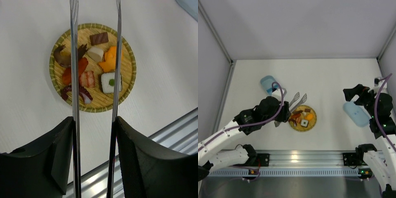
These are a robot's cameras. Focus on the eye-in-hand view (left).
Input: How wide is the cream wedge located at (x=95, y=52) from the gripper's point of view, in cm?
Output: 3.3 cm
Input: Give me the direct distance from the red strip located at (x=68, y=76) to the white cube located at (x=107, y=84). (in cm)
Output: 7.6 cm
